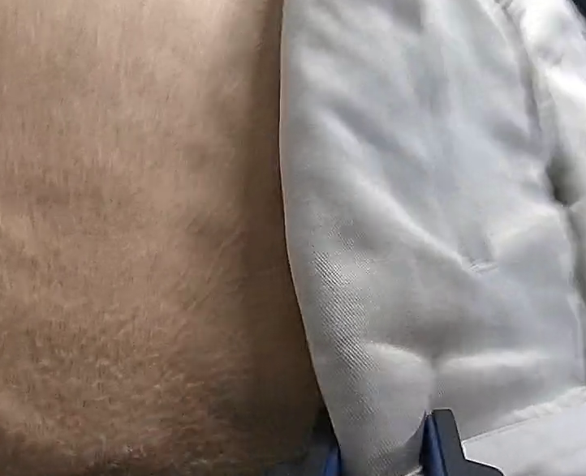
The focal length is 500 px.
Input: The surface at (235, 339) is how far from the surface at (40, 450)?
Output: Roughly 58 millimetres
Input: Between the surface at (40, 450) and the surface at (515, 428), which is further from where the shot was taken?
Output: The surface at (515, 428)
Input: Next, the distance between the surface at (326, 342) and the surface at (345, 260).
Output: Roughly 21 millimetres
